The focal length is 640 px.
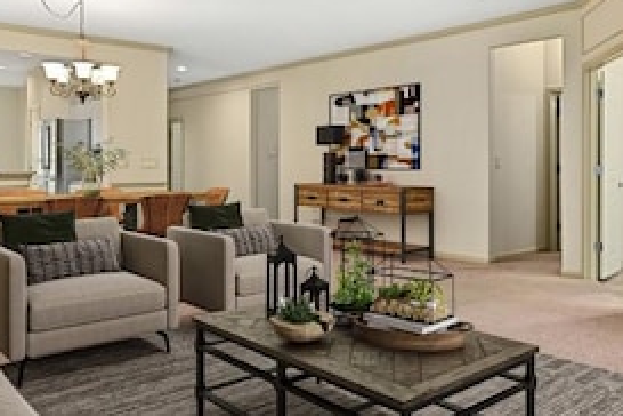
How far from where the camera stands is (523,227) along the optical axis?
7048 mm

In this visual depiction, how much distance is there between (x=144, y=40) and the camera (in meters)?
7.72

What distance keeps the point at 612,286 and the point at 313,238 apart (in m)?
2.81

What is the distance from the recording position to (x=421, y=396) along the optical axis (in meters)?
1.79

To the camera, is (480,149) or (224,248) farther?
(480,149)

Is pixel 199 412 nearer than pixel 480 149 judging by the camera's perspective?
Yes

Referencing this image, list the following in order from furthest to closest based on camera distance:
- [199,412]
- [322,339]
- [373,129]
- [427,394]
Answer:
[373,129], [199,412], [322,339], [427,394]

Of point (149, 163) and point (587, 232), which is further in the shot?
point (149, 163)

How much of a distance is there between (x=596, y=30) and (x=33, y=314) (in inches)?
179

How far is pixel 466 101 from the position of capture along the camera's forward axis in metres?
6.73

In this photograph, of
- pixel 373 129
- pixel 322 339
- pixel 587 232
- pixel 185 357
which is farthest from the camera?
pixel 373 129

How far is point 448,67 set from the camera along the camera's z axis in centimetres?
690

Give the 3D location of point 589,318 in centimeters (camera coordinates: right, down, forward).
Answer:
(194, 77, 421)

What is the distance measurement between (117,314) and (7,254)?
23.5 inches

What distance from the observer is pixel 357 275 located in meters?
2.51

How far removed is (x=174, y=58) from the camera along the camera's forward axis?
8913 millimetres

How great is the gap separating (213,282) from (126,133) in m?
4.26

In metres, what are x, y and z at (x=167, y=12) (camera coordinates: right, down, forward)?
(-1.33, -1.89, 6.34)

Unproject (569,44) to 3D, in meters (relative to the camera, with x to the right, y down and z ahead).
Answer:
(2.45, -1.55, 5.66)

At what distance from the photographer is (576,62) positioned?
18.4ft

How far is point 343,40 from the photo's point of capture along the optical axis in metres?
7.45

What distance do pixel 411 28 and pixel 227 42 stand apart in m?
2.28

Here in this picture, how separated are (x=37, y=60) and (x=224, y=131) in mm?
3127
